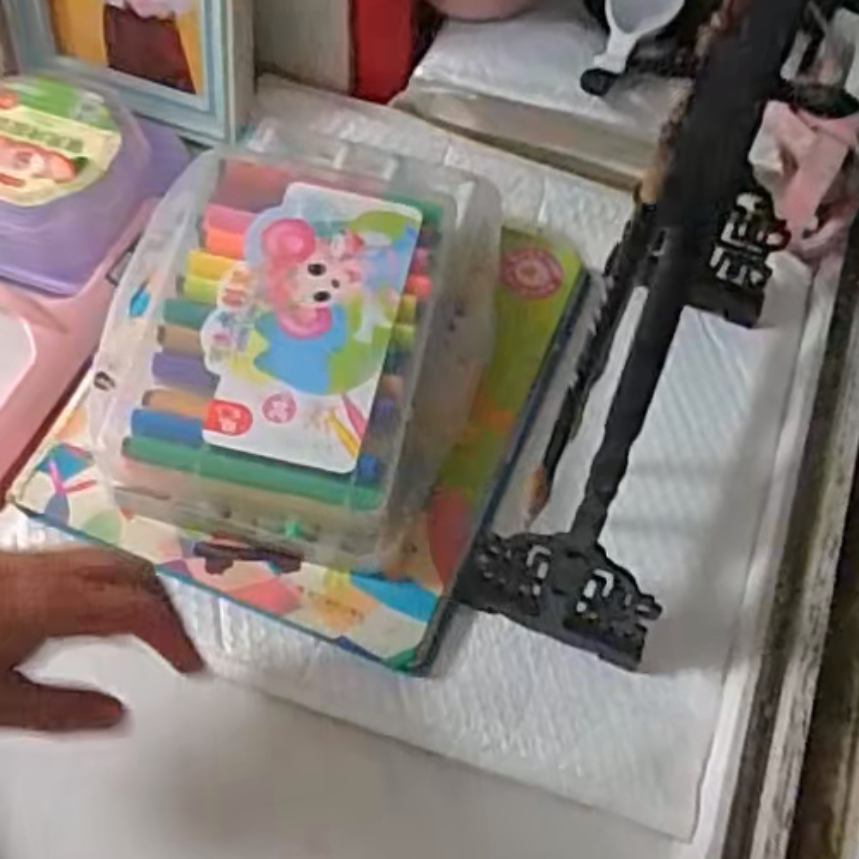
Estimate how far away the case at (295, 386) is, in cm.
52.7
